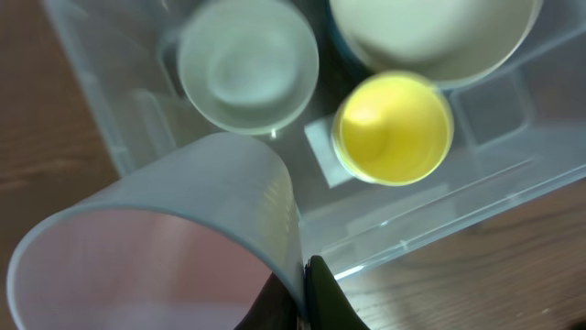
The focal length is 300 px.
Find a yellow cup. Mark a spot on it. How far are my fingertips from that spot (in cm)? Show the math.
Where the fingertips would meet: at (292, 270), depth ≈ 9.5 cm
Yellow cup: at (394, 123), depth ≈ 26.3 cm
Ahead = object depth - fingertip depth = 26.3 - 9.5 = 16.8 cm
Right of the fingertips ≈ 8.9 cm
Down from the fingertips ≈ -7.1 cm
Distance = √(ahead² + right² + down²) = √(16.8² + 8.9² + (-7.1)²) = 20.3 cm
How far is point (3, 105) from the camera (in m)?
0.32
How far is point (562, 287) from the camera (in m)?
0.34
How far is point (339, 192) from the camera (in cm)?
32.9
